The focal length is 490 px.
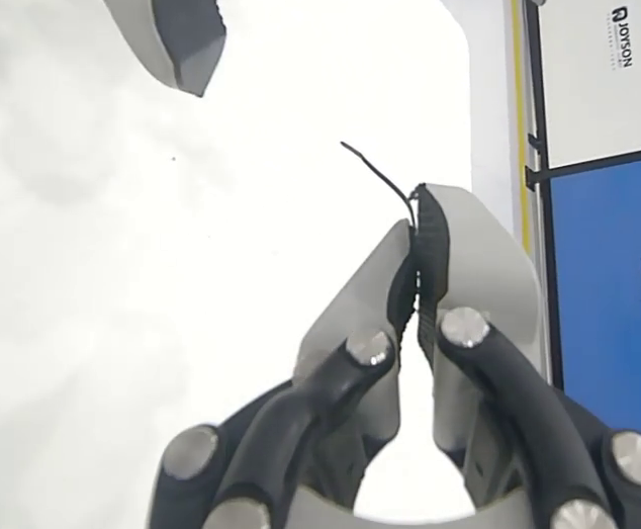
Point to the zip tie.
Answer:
(383,177)

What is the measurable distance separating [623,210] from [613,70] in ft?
2.53

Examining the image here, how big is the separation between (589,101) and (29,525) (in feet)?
8.72

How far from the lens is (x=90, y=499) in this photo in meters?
0.25

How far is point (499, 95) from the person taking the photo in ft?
6.98

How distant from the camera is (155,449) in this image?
0.903 ft

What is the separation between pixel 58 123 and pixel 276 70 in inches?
6.12

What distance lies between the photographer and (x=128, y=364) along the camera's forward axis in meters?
0.27

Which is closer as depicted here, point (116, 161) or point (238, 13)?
point (116, 161)

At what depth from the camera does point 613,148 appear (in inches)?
79.93

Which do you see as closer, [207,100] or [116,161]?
[116,161]

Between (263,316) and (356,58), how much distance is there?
25.2cm

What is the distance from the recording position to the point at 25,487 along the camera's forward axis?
0.778 ft

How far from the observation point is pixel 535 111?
236.6cm

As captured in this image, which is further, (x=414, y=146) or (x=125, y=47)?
(x=414, y=146)

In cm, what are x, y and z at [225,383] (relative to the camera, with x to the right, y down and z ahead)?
(-5.1, 7.1, 30.6)

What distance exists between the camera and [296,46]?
0.36 m

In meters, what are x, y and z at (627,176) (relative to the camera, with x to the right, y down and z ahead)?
(1.555, -0.445, 1.969)
